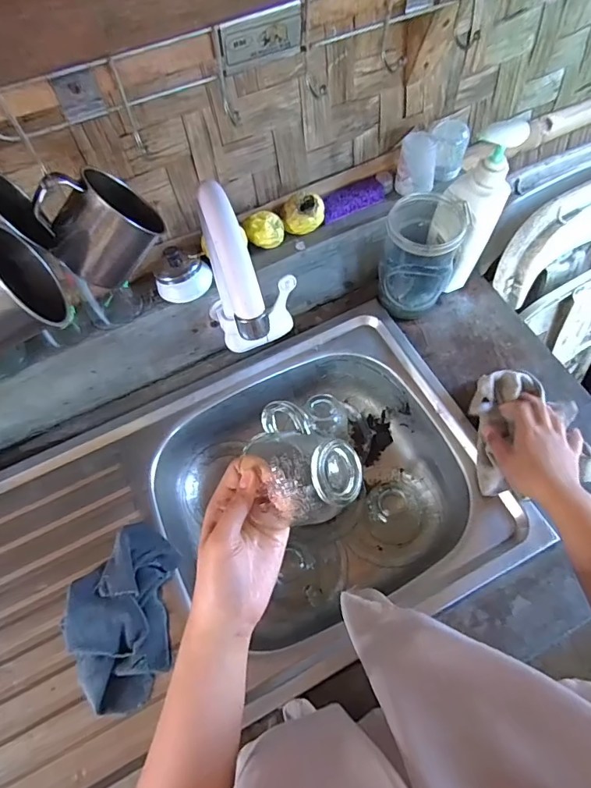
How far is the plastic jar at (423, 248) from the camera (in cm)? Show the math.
Edge pixels: (438, 193), (395, 318)
Physical span ~ 18.5 cm
Apparent span = sqrt((438 - 395)**2 + (318 - 193)**2) = 132 px
Focal length ~ 450 px
Distance = focal length * physical span / apparent span = 450 * 18.5 / 132 = 63.1 cm
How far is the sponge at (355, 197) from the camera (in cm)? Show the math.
Edge pixels: (324, 219), (388, 191)
Physical span ~ 9.6 cm
Apparent span = sqrt((388 - 324)**2 + (219 - 191)**2) = 70 px
Distance = focal length * physical span / apparent span = 450 * 9.6 / 70 = 61.7 cm
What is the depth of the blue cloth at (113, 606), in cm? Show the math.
Edge pixels: (132, 523), (119, 715)
Physical span ~ 21.6 cm
Apparent span = sqrt((132 - 119)**2 + (715 - 523)**2) = 192 px
Distance = focal length * physical span / apparent span = 450 * 21.6 / 192 = 50.6 cm
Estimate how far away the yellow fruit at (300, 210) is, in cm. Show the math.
Edge pixels: (303, 190), (303, 236)
Physical span ~ 6.0 cm
Apparent span = 236 - 190 = 46 px
Distance = focal length * physical span / apparent span = 450 * 6.0 / 46 = 58.7 cm
